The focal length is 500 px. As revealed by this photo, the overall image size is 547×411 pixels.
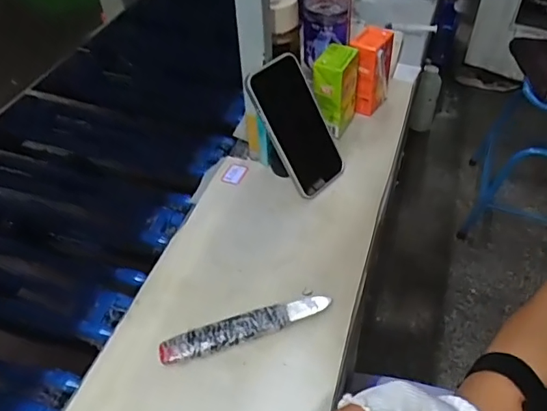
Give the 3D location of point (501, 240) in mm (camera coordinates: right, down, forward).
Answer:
(674, 102, 1392)

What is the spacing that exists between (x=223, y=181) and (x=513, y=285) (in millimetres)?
1023

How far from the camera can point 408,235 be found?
1.425m

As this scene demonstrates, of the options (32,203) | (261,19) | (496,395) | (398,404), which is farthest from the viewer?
(32,203)

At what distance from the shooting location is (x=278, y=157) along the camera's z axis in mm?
606

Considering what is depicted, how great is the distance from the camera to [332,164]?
0.627 metres

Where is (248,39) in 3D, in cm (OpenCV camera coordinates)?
(-2.6, -18.4, 57.0)

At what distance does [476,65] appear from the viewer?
1.972m

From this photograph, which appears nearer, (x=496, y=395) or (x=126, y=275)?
(x=496, y=395)

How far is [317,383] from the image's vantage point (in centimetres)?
45.7

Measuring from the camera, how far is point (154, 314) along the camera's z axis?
515 millimetres

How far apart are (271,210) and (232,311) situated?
0.477 feet

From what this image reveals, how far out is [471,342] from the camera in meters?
1.206

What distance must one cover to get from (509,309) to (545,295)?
39.58 inches

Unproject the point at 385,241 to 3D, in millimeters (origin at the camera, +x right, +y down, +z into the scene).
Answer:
(324, 104, 1400)

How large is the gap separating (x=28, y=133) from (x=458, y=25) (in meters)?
1.906

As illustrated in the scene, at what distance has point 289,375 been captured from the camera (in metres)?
0.461

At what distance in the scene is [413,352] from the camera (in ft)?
3.882

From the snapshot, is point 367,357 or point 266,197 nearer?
point 266,197

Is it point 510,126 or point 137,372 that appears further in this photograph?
point 510,126

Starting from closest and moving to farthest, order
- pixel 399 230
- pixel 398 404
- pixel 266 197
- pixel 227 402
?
1. pixel 398 404
2. pixel 227 402
3. pixel 266 197
4. pixel 399 230

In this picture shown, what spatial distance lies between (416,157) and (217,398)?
1.431m

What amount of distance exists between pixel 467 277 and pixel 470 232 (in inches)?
5.86
